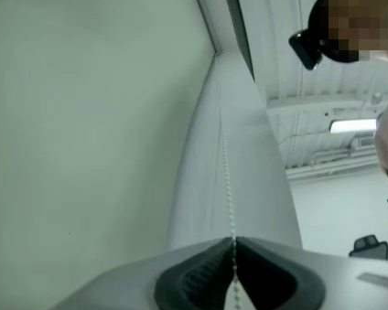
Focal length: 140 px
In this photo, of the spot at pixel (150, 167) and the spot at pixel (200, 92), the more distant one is the spot at pixel (200, 92).
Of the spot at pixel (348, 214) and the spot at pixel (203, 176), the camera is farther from the spot at pixel (348, 214).
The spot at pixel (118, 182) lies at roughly 0.137 metres from the camera.
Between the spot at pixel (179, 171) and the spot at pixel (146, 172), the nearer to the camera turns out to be the spot at pixel (146, 172).
